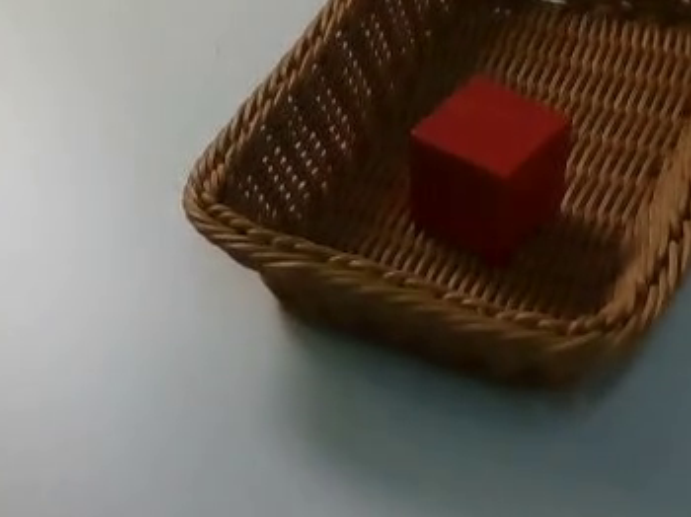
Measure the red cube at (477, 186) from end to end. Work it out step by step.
Physical size ≈ 6.9 cm
Opposite edges: (451, 243), (520, 97)
Size in the image = √((520 − 451)² + (243 − 97)²) = 161 px
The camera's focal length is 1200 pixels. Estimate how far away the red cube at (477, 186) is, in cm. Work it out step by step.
Distance from the camera = focal length × physical size ÷ size in the image = 1200 × 6.9 ÷ 161 = 51.4 cm
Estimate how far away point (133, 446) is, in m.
0.490
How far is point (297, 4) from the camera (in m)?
0.681
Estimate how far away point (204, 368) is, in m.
0.514
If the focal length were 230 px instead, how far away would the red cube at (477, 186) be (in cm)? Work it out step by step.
Distance from the camera = focal length × physical size ÷ size in the image = 230 × 6.9 ÷ 161 = 9.9 cm
